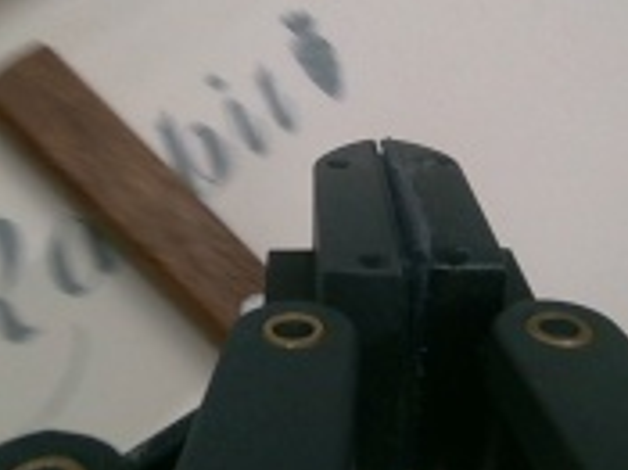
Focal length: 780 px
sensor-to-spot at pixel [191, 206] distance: 128 millimeters
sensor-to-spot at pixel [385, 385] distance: 81 millimeters
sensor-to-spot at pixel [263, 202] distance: 140 millimeters
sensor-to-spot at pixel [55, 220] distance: 130 millimeters
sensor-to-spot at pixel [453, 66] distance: 162 millimeters
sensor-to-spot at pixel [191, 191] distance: 130 millimeters
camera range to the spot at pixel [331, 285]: 79 millimeters
